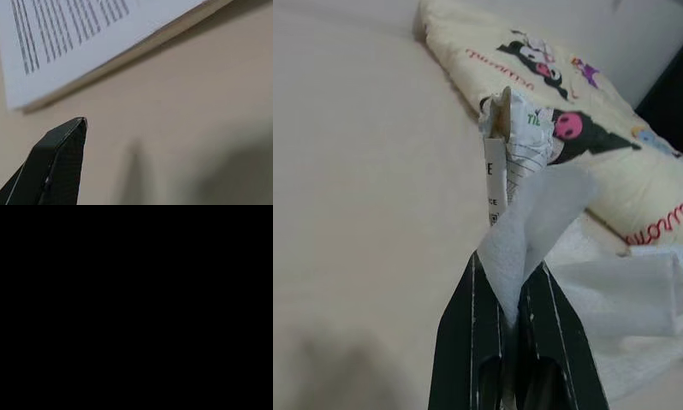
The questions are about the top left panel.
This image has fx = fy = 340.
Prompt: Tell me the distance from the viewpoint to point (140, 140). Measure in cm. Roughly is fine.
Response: Around 18 cm

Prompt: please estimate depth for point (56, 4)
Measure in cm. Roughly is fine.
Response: Around 22 cm

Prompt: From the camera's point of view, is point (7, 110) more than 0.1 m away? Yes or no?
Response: Yes

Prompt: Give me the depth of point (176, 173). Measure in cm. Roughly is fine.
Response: Around 17 cm

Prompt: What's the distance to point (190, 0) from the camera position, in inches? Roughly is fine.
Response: Around 7 in

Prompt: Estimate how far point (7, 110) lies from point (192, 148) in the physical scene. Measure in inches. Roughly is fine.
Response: Around 5 in

